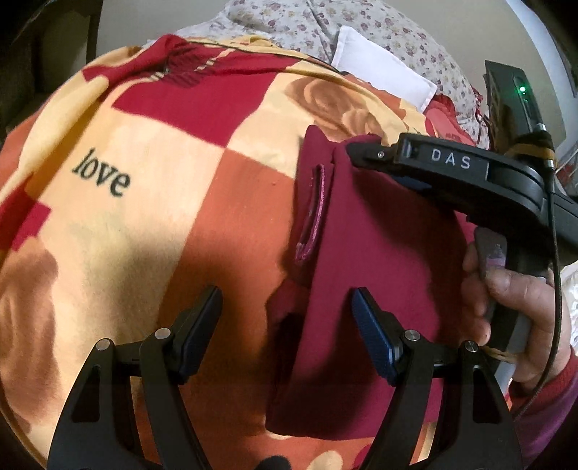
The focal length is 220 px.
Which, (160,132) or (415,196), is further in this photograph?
(415,196)

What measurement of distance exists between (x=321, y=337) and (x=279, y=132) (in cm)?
15.5

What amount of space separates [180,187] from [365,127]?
24.6 centimetres

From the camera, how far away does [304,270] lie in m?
0.13

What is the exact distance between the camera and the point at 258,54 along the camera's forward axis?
26.7cm

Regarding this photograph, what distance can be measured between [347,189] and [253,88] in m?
0.17

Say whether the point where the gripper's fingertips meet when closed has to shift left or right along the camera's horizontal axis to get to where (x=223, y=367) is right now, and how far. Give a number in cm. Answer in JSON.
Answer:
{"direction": "left", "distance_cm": 3.5}

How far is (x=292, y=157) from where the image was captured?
16.0 cm

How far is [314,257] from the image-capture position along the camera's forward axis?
12.7cm

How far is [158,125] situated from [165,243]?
9.2 centimetres

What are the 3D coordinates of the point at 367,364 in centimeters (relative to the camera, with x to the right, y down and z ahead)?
(4.6, 7.2, 10.4)

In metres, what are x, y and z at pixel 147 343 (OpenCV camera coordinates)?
(-0.051, 0.040, 0.064)

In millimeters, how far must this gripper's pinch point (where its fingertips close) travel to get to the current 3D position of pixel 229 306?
34

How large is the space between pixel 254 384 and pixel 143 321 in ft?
0.23

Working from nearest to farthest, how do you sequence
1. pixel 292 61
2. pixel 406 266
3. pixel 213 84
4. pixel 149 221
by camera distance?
1. pixel 149 221
2. pixel 406 266
3. pixel 213 84
4. pixel 292 61

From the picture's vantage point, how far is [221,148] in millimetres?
143

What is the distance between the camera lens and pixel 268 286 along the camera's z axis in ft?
0.44

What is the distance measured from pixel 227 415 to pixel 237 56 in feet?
1.37

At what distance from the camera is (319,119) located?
0.711 feet

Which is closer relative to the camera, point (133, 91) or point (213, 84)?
point (133, 91)

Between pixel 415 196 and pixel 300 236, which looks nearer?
pixel 300 236

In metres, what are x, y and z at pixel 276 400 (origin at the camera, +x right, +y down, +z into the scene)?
(-0.006, 0.100, 0.109)

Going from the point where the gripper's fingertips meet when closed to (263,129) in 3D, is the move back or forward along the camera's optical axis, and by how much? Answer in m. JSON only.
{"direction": "forward", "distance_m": 0.034}

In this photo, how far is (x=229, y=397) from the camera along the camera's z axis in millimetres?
99

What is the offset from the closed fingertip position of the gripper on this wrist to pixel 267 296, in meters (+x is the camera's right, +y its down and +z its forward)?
(-0.011, 0.002, 0.002)

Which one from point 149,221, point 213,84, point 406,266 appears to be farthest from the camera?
point 213,84

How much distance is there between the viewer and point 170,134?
132 millimetres
